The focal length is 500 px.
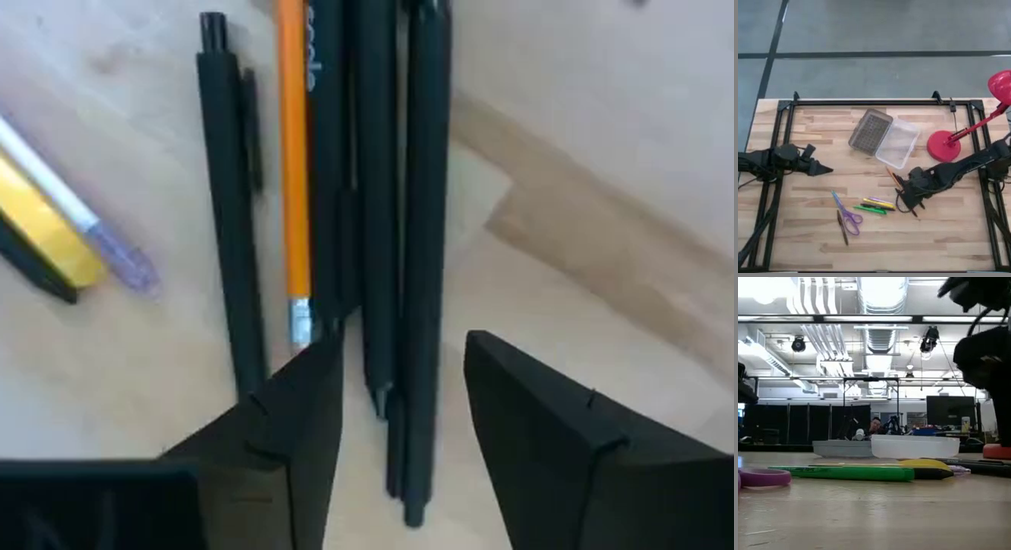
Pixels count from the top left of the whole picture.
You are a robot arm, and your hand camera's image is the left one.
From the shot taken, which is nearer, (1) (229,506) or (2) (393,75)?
(1) (229,506)

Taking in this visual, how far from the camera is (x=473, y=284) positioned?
0.129 m

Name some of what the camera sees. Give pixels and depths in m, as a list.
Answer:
- orange pencil (294, 168): 0.129 m

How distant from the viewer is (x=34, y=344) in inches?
6.81

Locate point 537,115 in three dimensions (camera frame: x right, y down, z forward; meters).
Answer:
(0.040, -0.037, 0.116)

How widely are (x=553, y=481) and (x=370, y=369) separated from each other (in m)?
0.072

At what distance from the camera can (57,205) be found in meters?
0.148

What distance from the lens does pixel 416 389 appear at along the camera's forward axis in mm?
135

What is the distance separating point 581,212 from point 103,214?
135mm

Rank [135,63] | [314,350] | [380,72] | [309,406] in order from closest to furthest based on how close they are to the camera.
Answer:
[309,406] < [314,350] < [380,72] < [135,63]

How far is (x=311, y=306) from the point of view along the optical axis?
137 mm

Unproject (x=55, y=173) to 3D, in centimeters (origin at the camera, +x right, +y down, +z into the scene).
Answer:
(-9.4, -3.1, 15.0)

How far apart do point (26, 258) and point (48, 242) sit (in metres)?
0.011

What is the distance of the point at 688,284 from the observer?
11.8cm

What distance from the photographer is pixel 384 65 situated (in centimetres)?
11.8

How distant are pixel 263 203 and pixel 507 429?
3.43 inches

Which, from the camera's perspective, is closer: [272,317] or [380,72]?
[380,72]

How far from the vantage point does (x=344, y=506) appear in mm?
158
